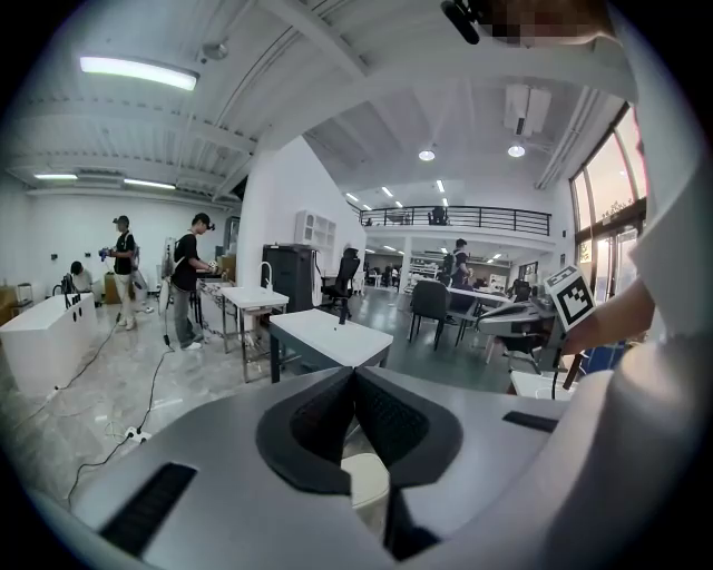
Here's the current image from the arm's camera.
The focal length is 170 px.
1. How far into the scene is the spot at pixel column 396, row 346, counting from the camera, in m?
1.9 meters
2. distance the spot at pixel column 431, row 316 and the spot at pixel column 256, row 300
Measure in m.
1.8 meters
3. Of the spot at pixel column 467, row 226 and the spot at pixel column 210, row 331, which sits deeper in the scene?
The spot at pixel column 467, row 226
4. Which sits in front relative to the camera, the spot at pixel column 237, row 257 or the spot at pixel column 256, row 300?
The spot at pixel column 256, row 300
